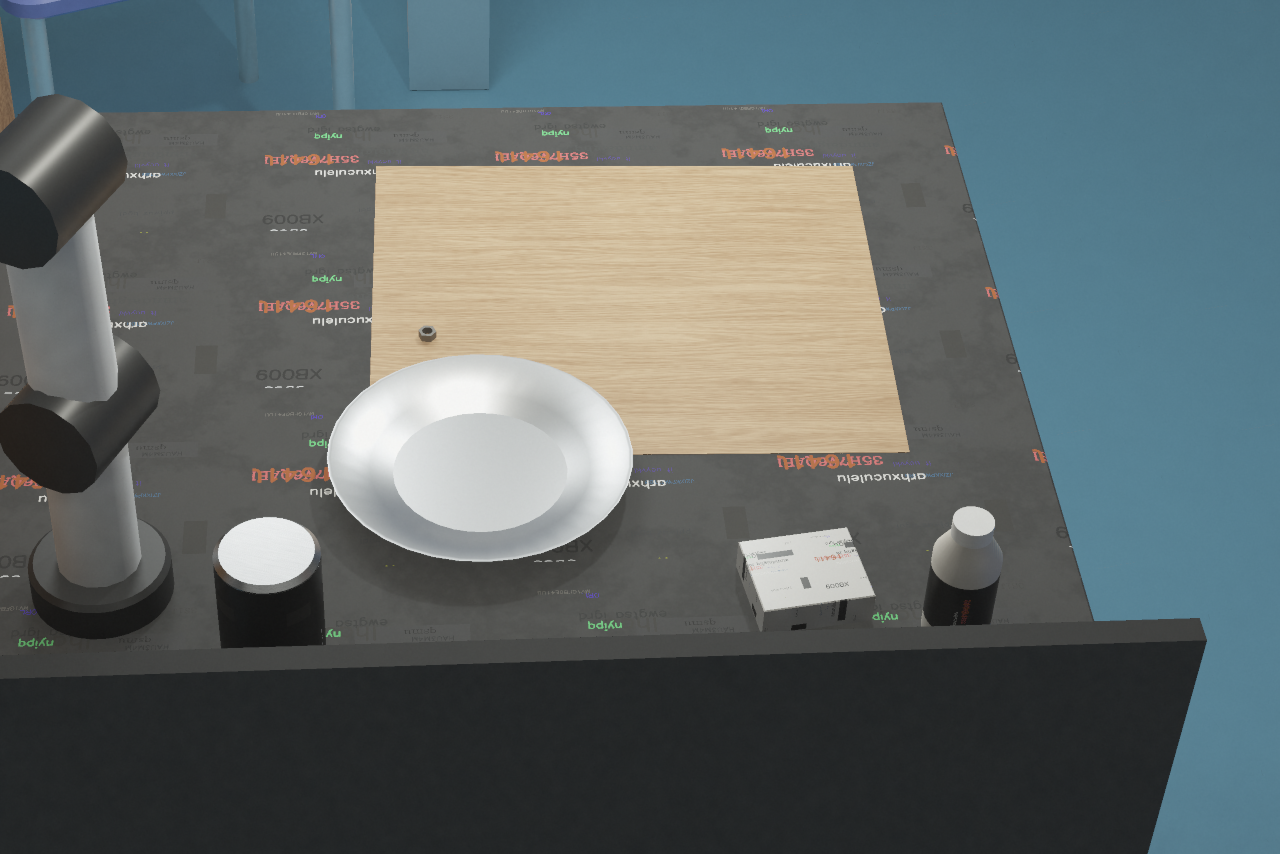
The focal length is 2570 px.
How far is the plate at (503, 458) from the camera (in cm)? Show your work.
Physical size ≈ 23.2 cm
Endpoints: (328, 451), (631, 464)
Size in the image = √((631 − 328)² + (464 − 451)²) = 303 px
Depth = focal length × physical size ÷ size in the image = 2570 × 23.2 ÷ 303 = 196.8 cm
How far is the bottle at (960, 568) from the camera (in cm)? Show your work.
Physical size ≈ 4.9 cm
Endpoints: (930, 563), (999, 575)
Size in the image = √((999 − 930)² + (575 − 563)²) = 70 px
Depth = focal length × physical size ÷ size in the image = 2570 × 4.9 ÷ 70 = 179.9 cm
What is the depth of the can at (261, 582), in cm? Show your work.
Physical size ≈ 7.3 cm
Endpoints: (215, 585), (322, 579)
Size in the image = √((322 − 215)² + (585 − 579)²) = 107 px
Depth = focal length × physical size ÷ size in the image = 2570 × 7.3 ÷ 107 = 175.3 cm
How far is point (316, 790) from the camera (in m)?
1.699
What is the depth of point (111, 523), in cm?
180.4
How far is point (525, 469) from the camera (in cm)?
199.4
